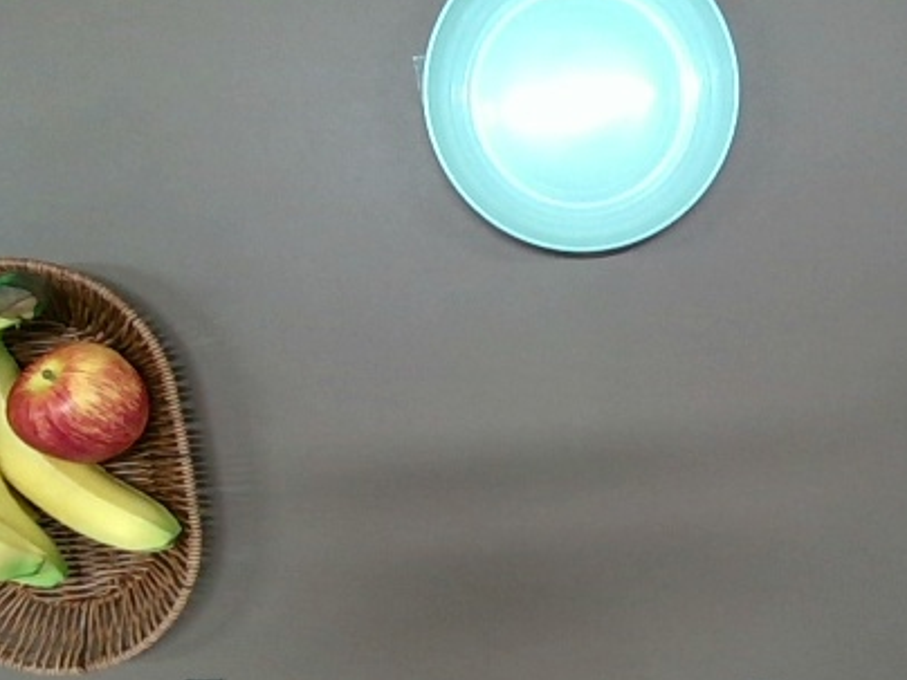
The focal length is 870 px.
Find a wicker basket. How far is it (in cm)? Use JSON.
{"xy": [111, 613], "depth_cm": 59.1}
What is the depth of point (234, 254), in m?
0.57
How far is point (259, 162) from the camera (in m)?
0.57
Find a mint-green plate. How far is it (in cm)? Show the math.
Position in the image: (578, 88)
Opposite edges: (420, 89), (739, 89)
Span in the image = 739 - 420 = 319 px
Real span ≈ 20.0 cm
Distance from the camera = focal length * real span / span in the image = 870 * 20.0 / 319 = 54.5 cm
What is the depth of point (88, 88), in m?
0.56
